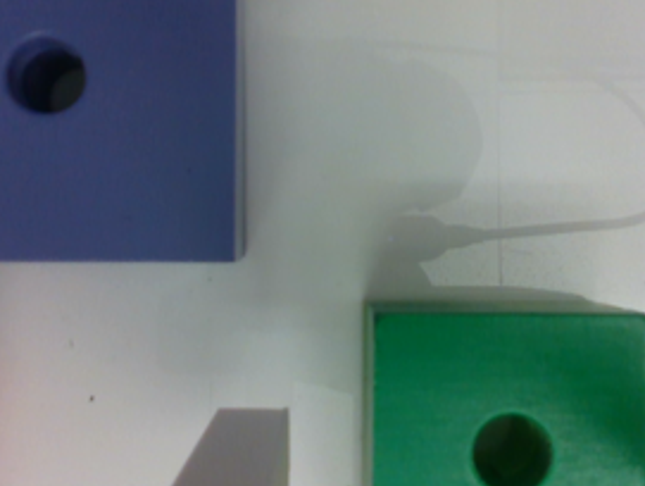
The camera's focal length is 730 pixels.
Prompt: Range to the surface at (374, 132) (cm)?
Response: I'd estimate 19cm.

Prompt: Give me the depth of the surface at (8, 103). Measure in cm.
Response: Looks like 15cm.

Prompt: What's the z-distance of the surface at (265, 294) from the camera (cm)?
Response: It's roughly 19cm from the lens.

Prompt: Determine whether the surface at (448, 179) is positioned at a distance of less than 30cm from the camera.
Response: yes

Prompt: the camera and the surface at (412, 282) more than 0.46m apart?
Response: no

